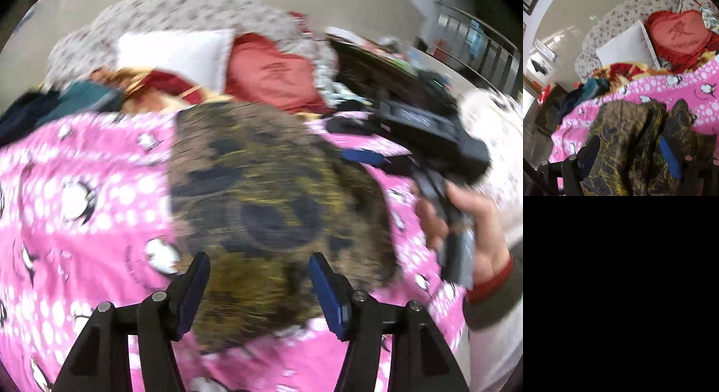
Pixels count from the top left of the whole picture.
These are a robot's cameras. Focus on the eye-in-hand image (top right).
**Question:** camera distance: the white pillow seen at column 630, row 48 less than the red heart cushion seen at column 679, row 34?
**Answer:** No

**Question:** depth from camera for the surface at column 575, row 130
Tell me briefly.
**Answer:** Depth: 39.5 centimeters.

**Question:** Which is further off, the cloth seen at column 631, row 144 or the surface at column 696, row 65? Tell me briefly.
**Answer:** The surface at column 696, row 65 is further away.

**Question:** Measure the red heart cushion seen at column 679, row 34 to the white pillow seen at column 630, row 48, straight line. Tell me briefly.
**Answer:** Approximately 29.0 centimeters.

**Question:** What's the distance to the surface at column 557, row 67 from the camera position? Tell me briefly.
**Answer:** Its depth is about 141.8 centimeters.

**Question:** Need depth of the surface at column 619, row 41 from the camera. Tell me briefly.
**Answer:** Maybe 59.2 centimeters.

**Question:** Estimate the camera's range to the surface at column 684, row 66. Tell me briefly.
**Answer:** It's about 42.5 centimeters away.

**Question:** What depth would a depth sensor at the camera report for the surface at column 711, row 53? Tell me briefly.
**Answer:** It's about 25.8 centimeters away.

